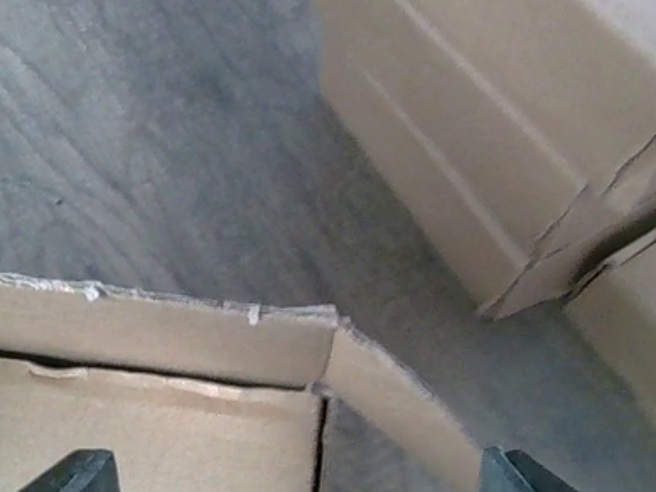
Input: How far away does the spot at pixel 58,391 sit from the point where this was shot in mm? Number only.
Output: 146
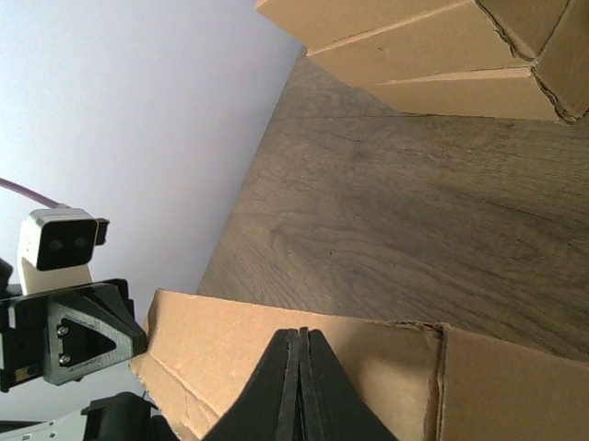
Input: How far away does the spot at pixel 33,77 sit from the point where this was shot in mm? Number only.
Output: 595
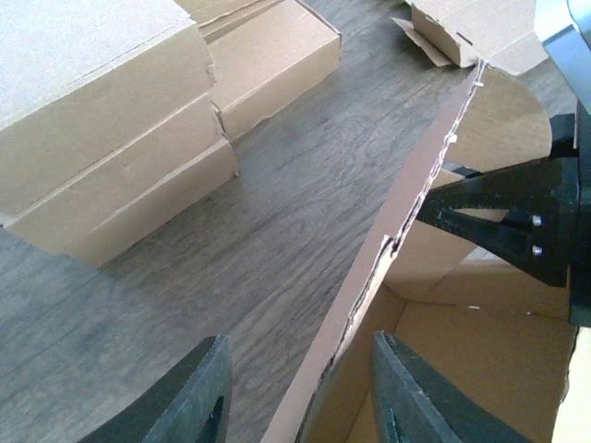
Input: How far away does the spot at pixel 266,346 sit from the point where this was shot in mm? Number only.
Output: 338
